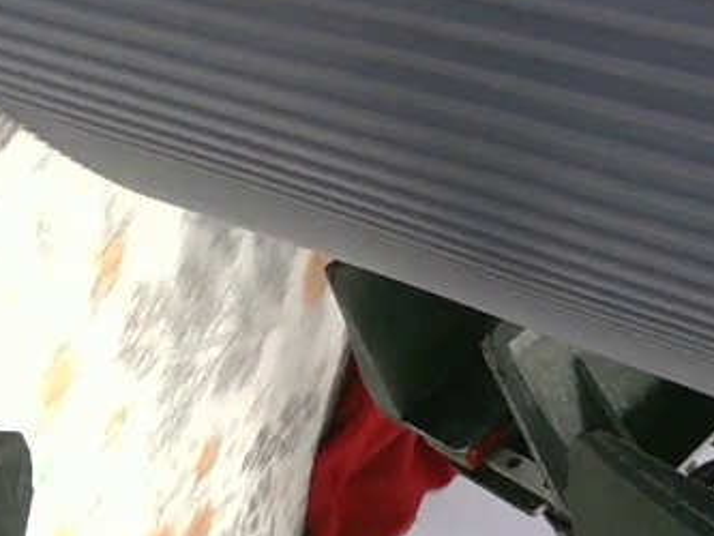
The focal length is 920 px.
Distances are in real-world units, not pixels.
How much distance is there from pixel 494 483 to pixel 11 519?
24.3 centimetres

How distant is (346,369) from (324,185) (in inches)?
15.73

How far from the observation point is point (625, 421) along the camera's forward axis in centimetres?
29.7

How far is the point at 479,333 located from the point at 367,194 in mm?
253

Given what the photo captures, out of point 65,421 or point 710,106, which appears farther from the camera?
point 65,421

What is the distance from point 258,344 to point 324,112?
255 mm

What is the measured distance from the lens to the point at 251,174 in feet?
0.507

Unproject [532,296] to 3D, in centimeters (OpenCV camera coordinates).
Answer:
(2.7, 0.5, 14.7)

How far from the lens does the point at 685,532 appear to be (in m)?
0.103

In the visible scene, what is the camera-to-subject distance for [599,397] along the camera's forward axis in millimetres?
288

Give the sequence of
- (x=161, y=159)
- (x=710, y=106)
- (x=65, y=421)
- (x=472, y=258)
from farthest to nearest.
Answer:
(x=65, y=421), (x=161, y=159), (x=472, y=258), (x=710, y=106)

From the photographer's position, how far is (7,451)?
134 millimetres

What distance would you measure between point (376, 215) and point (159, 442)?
0.626ft

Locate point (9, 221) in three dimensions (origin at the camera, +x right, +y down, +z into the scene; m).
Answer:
(-0.078, -0.010, 0.203)

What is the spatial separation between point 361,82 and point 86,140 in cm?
6.9

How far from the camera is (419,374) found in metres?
0.375

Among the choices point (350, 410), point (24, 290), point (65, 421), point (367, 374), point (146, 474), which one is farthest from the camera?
point (350, 410)

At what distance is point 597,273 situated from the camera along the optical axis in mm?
133

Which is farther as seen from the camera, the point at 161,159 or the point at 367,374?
the point at 367,374

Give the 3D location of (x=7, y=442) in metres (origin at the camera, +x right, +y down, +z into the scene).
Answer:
(-0.053, 0.027, 0.136)

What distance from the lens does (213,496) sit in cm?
37.9

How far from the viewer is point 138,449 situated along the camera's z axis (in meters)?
0.297

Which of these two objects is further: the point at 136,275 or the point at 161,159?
the point at 136,275
